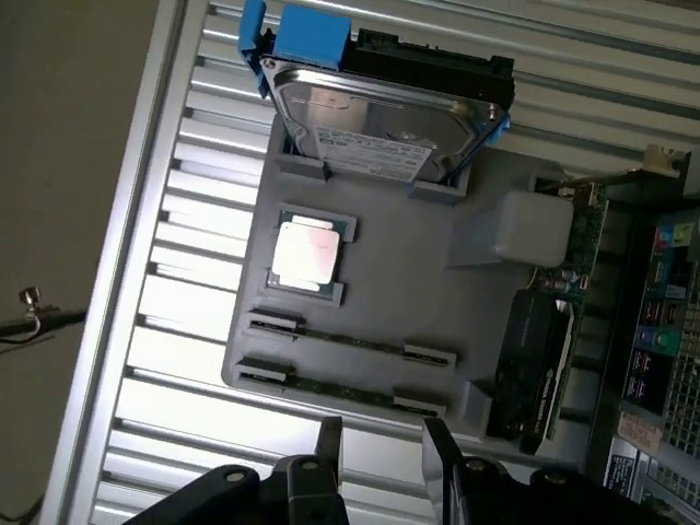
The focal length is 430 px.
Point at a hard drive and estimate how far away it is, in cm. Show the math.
Position in the image: (373, 104)
Edge pixels: (256, 74), (498, 134)
Span in pixels = sqrt((498 - 256)^2 + (134 - 74)^2) = 249 px
True span ≈ 10.8 cm
Depth = focal length * true span / span in pixels = 430 * 10.8 / 249 = 18.7 cm
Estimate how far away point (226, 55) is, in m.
0.325
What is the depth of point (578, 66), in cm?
32.3
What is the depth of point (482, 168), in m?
0.317
